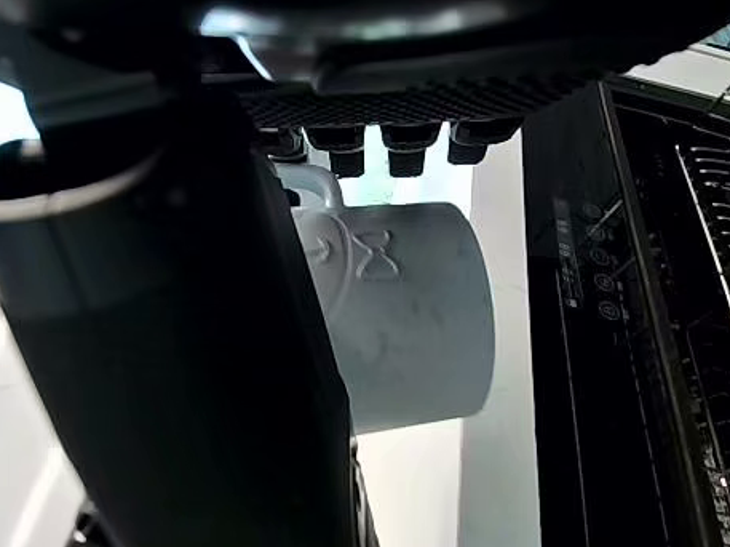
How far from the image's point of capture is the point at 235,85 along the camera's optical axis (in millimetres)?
68

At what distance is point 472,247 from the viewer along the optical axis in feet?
0.458

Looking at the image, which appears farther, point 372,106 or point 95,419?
point 372,106

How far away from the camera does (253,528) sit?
0.062 meters

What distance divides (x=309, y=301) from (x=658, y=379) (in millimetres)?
349

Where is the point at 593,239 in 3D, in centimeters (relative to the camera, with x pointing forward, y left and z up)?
(41.3, -19.5, 2.9)

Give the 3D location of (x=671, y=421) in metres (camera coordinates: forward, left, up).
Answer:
(0.317, -0.199, -0.096)

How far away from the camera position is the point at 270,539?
6.4 cm

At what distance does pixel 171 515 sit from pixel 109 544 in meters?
0.017

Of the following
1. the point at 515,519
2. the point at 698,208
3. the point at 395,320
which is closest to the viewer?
the point at 395,320

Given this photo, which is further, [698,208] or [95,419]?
[698,208]

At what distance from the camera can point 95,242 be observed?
1.79 inches

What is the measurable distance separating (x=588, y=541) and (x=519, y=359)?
0.334ft

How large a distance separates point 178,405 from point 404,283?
8.1 cm

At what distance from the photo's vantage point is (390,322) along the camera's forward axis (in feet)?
0.409

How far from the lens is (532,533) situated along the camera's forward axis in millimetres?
238

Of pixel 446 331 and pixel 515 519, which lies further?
pixel 515 519

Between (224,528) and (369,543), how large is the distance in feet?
0.113

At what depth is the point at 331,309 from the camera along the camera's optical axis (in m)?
0.122

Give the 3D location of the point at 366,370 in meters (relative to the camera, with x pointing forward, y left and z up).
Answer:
(0.124, 0.000, -0.025)

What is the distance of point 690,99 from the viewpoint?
0.613 m

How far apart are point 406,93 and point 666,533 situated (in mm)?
317

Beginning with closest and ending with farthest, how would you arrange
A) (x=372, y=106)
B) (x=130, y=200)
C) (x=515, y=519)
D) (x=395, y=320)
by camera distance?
(x=130, y=200)
(x=372, y=106)
(x=395, y=320)
(x=515, y=519)
